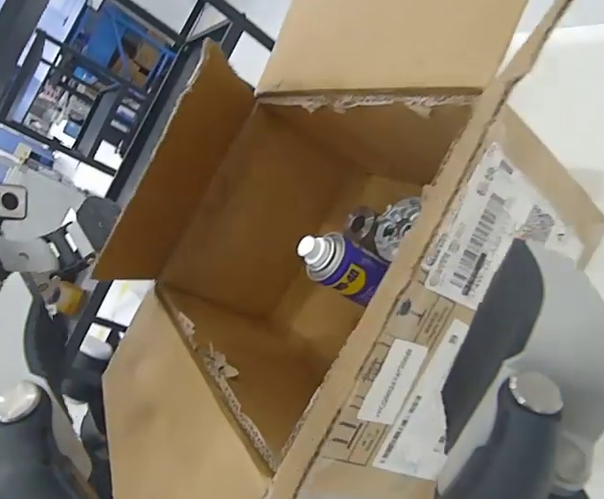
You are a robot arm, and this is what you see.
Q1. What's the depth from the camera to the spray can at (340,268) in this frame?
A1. 0.377 meters

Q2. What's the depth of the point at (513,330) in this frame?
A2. 0.085 meters

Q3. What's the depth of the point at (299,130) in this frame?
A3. 0.505 meters

